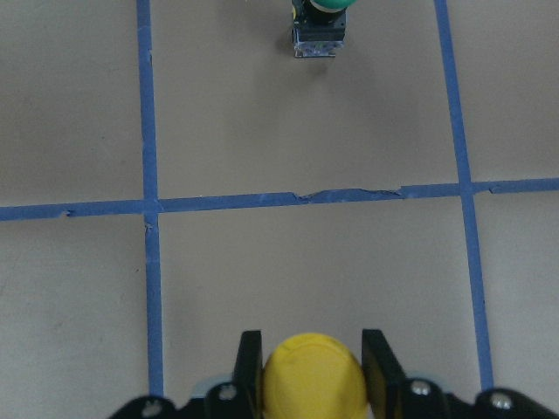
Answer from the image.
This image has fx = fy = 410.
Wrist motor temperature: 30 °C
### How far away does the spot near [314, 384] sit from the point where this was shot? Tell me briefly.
Around 142 mm.

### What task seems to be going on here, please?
The robot seems to be picking up or moving a round object over a surface marked with tape.

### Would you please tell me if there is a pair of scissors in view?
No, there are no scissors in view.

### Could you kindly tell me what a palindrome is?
A palindrome is a word or phrase that reads the same forwards and backwards, such as "level".

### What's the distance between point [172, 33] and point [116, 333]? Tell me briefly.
I get 225 mm.

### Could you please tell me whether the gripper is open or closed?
Partly open, around something.

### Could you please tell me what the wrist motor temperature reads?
The wrist motor temperature reads 30 °C.

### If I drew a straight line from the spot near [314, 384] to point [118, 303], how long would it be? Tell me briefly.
194 mm

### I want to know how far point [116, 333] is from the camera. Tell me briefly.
286 mm.

